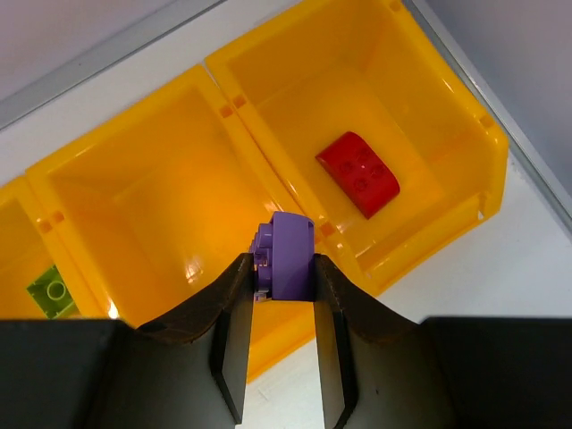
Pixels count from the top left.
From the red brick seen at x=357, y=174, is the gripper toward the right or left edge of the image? Left.
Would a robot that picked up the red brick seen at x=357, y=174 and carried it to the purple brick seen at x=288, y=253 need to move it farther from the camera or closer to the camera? Closer.
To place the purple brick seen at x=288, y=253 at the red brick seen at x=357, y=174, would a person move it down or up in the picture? Up.
